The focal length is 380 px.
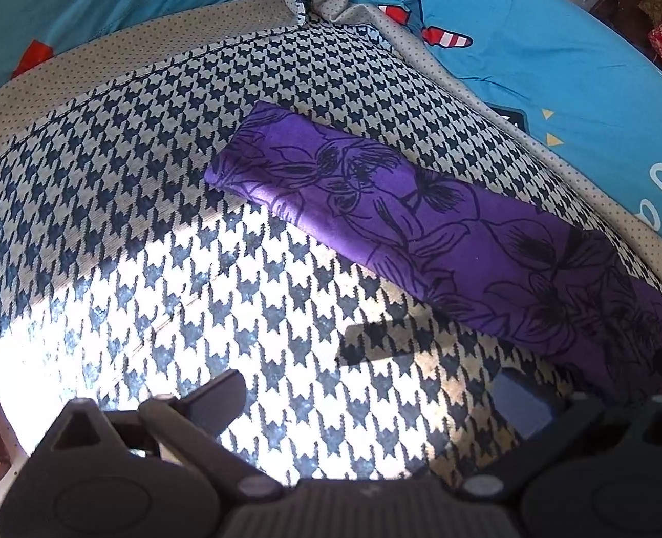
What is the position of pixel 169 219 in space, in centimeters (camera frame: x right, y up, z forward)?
(-10.9, 3.4, 24.0)

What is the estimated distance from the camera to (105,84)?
282mm

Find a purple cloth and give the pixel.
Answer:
[413, 228]

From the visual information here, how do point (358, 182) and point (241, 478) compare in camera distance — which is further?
point (358, 182)

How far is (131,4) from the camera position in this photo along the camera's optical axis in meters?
0.296

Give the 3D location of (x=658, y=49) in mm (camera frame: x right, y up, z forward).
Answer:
(1022, 737, 724)

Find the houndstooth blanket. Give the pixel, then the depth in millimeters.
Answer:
(157, 197), 245 millimeters

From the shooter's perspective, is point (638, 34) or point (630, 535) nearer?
point (630, 535)

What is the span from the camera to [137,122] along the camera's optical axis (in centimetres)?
27.4

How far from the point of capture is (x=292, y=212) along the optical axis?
0.249 metres

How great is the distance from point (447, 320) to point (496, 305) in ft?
0.119

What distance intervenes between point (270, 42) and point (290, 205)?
25.5 centimetres

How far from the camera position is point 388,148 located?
0.294m

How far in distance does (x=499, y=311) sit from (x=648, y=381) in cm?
16.9

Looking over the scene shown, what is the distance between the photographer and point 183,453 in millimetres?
71

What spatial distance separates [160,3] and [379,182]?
1.096 feet

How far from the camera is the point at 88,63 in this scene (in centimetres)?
29.2

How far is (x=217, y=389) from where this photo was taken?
11.9 centimetres

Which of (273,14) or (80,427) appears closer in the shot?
(80,427)
